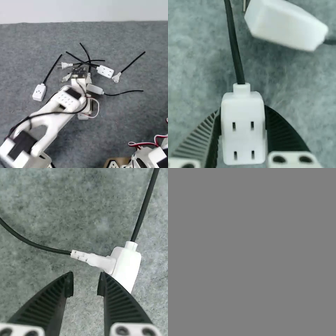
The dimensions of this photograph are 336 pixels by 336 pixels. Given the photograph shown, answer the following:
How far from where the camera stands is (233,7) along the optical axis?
11.2 cm

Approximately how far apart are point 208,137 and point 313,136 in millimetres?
109

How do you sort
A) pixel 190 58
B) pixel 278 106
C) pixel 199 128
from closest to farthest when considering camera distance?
pixel 199 128 → pixel 190 58 → pixel 278 106

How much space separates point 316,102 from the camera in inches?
5.75

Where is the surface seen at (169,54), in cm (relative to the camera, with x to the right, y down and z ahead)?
(-5.9, -2.2, 11.1)

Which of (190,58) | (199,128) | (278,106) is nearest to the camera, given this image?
(199,128)

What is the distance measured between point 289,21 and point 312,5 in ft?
0.148

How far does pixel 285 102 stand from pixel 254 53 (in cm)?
5.1

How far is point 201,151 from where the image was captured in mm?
77

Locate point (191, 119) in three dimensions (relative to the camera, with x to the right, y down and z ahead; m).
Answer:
(-0.049, 0.029, 0.126)

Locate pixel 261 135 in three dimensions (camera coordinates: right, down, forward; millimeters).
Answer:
(6, 33, 103)

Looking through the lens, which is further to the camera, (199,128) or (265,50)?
(265,50)

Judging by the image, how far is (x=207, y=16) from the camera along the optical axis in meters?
0.110

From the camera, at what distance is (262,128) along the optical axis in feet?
0.336

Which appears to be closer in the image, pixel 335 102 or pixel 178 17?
pixel 178 17

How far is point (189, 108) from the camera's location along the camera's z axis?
12.4cm

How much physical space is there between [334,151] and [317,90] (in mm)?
71

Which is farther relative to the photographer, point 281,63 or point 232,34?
point 281,63

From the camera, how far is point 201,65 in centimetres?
11.7

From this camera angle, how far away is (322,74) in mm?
140

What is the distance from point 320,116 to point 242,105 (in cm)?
8.7

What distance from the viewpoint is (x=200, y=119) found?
5.04 inches
